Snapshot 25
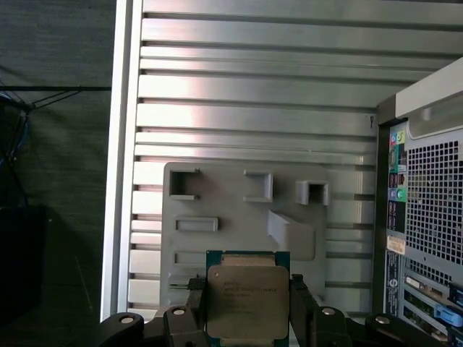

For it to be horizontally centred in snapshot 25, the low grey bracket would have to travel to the left.
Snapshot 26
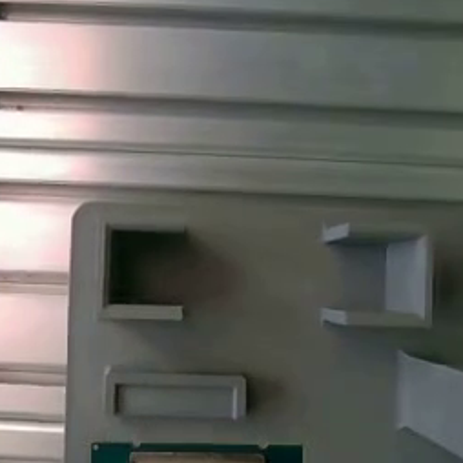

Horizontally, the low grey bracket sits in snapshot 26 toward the left.
